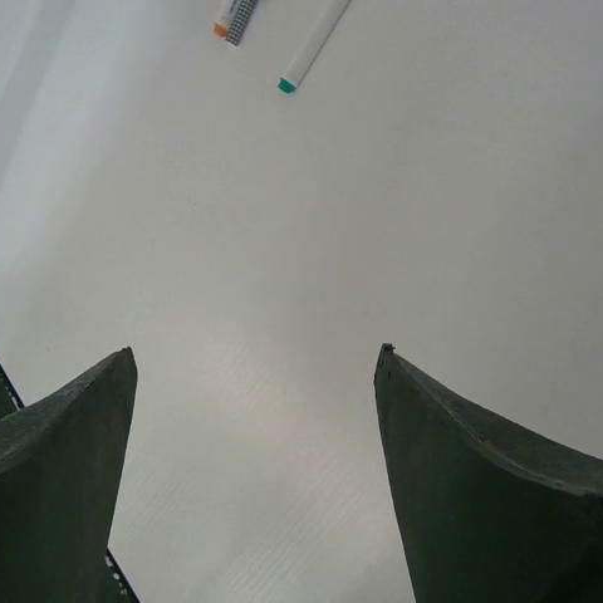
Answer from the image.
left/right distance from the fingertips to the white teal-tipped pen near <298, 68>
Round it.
Right: 3cm
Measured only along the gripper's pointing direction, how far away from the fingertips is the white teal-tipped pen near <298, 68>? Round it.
Roughly 28cm
